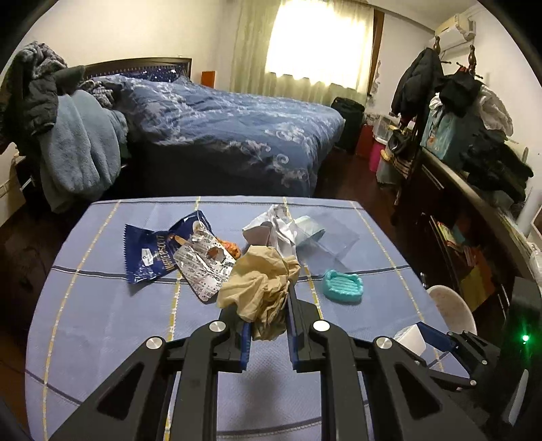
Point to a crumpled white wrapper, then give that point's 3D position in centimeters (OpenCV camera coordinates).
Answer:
(274, 231), at (0.9, -0.2, 25.2)

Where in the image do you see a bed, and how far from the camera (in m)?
[220, 129], 0.540 m

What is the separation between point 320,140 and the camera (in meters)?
0.65

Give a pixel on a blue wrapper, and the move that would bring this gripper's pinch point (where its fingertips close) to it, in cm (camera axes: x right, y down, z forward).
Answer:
(152, 251), offset (-14.5, -1.2, 10.4)

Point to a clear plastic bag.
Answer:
[325,237]

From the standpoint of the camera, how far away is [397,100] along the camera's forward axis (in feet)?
3.82

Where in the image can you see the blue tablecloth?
(102, 322)

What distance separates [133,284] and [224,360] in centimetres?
20.2

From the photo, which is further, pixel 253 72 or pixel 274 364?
pixel 253 72

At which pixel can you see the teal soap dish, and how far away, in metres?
[343, 287], 0.238 metres

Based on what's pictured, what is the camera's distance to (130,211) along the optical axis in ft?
0.99

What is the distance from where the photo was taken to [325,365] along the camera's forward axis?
0.187 feet

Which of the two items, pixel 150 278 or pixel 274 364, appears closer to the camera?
pixel 274 364

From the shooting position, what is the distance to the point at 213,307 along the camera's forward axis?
8.09 inches

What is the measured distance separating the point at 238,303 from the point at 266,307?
1.5 centimetres

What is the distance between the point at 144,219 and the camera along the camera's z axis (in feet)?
0.96

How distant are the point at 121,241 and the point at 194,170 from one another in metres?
0.37

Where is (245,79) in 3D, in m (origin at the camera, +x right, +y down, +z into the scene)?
(-0.341, -2.412, 2.610)

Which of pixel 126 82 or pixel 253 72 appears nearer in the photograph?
pixel 126 82

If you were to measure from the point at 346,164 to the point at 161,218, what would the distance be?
2.31 meters

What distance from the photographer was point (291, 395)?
144 mm

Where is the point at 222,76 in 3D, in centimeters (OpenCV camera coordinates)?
(-73.0, -251.7, 258.5)

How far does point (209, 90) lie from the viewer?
1.93 meters
